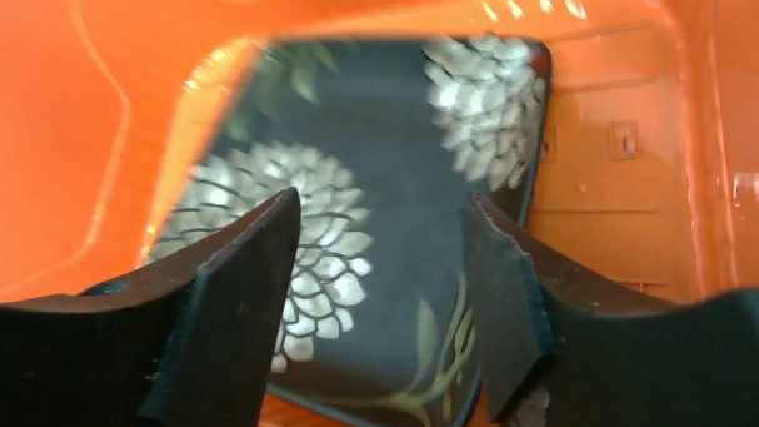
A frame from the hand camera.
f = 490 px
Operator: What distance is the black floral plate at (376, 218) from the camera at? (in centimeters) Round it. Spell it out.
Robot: twenty-five centimetres
